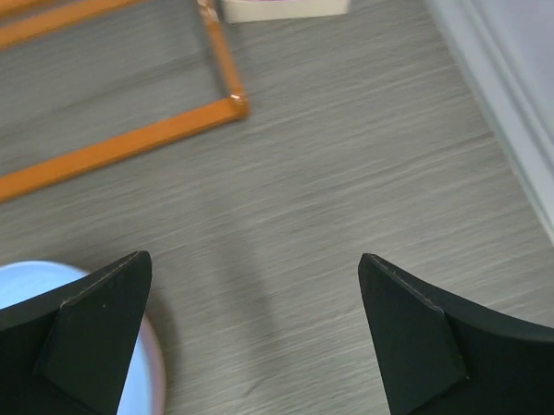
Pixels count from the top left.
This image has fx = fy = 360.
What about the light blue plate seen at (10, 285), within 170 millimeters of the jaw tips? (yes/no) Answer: No
